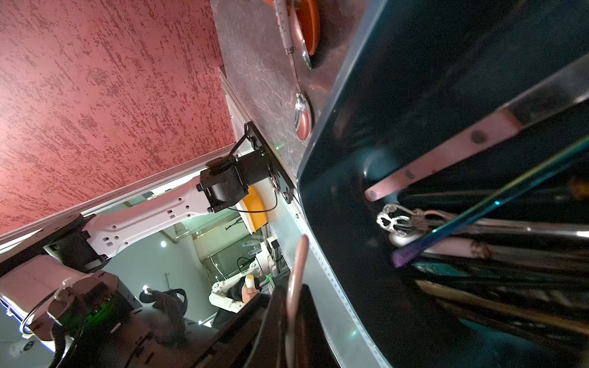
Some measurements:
In this image, the depth of the metal spoon @ (302, 111) is roughly 0.24m.
Looking at the spot at (483, 266) and the spot at (299, 308), the camera sits closer to the spot at (299, 308).
The camera depth at the spot at (128, 158) is 0.64m.
The spot at (497, 286) sits 0.11m from the camera.
The spot at (297, 326) sits 0.07m from the camera.
Taking depth into account, the spot at (297, 326) and the metal spoon @ (302, 111) are 0.21m apart.
The camera sees the spot at (214, 188) at a depth of 0.38m.
